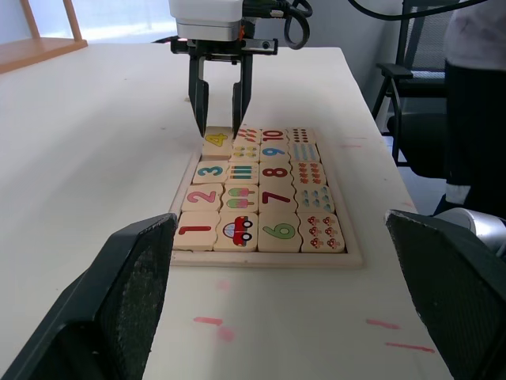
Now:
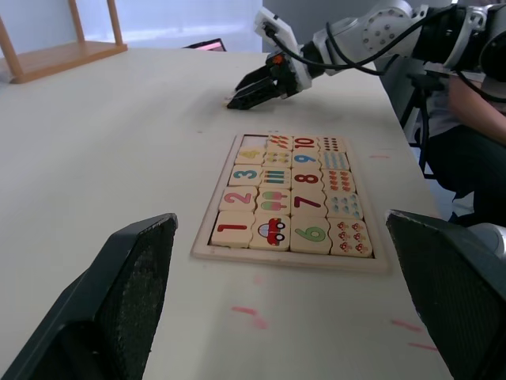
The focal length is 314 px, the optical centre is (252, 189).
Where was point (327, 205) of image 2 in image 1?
[297, 199]
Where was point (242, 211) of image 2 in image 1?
[206, 211]
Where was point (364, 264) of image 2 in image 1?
[336, 260]
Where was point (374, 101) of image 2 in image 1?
[344, 91]
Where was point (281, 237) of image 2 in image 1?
[248, 236]
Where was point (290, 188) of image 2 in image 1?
[258, 184]
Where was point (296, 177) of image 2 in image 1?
[264, 171]
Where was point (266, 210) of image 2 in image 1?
[231, 209]
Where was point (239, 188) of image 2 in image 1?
[204, 185]
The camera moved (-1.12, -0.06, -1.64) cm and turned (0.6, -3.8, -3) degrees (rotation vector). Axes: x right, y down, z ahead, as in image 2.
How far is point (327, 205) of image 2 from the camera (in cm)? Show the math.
In image 1: (297, 199)
Lens distortion: small
Corrected for the turn = (297, 199) rotated by (-0.6, 3.8, 3) degrees = (318, 205)
Disparity in x = 318 - 327 = -9 px, too small to triangulate
Depth by eye ≈ 25.1 cm
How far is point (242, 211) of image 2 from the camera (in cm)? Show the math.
In image 1: (206, 211)
Lens distortion: small
Corrected for the turn = (206, 211) rotated by (-0.6, 3.8, 3) degrees = (226, 212)
Disparity in x = 226 - 242 = -16 px
Pixels from centre = 226 - 252 = -26 px
Depth = (focal length · move right - pixels from centre · move ahead) / disparity = (314 · (-1.12) - (-26) · (-1.64)) / (-16) = (-351.68 - 42.64) / (-16) = -394.32 / (-16) = 24.6 cm
